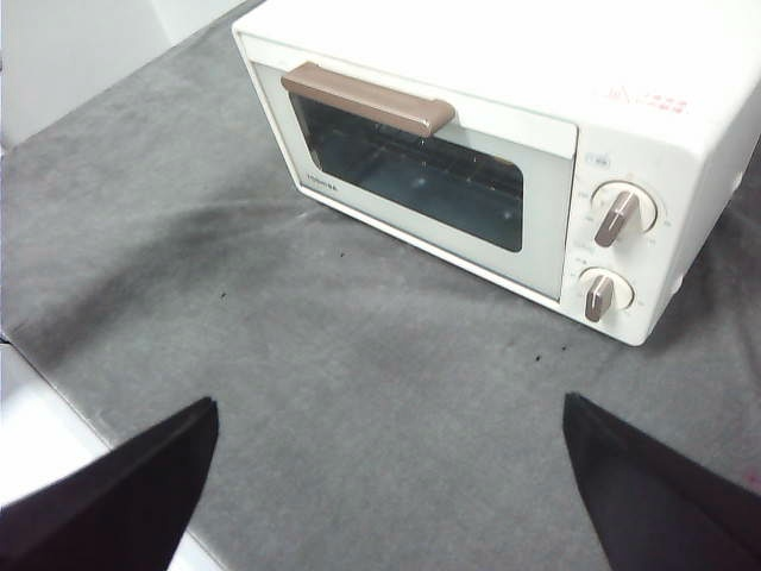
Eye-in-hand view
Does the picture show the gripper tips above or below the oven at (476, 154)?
In the picture, the gripper tips are below the oven at (476, 154).
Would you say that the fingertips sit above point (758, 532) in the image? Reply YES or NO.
YES.
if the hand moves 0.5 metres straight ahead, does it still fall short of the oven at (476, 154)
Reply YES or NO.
NO.
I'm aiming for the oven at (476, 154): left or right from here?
The answer is right.
